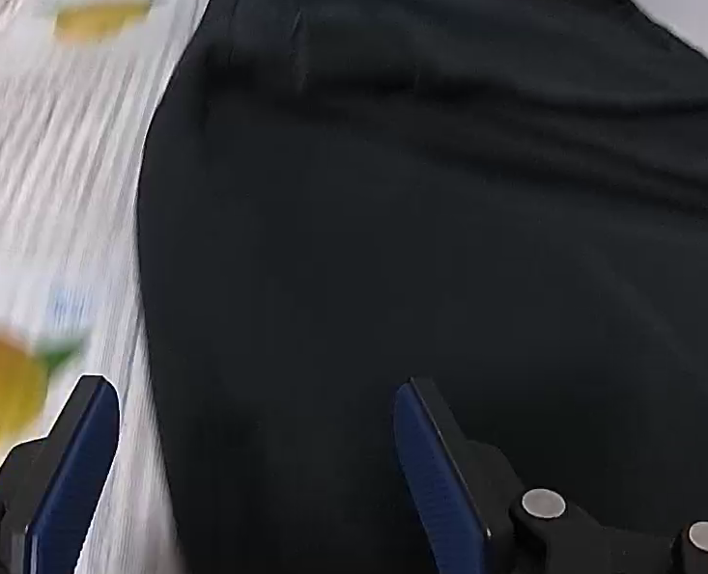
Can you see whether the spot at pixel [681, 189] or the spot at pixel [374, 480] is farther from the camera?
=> the spot at pixel [681, 189]
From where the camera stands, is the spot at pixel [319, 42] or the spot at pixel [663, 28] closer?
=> the spot at pixel [319, 42]
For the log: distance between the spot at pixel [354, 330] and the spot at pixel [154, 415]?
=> 72 mm
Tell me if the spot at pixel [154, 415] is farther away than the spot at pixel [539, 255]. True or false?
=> false
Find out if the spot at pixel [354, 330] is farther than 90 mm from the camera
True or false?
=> true
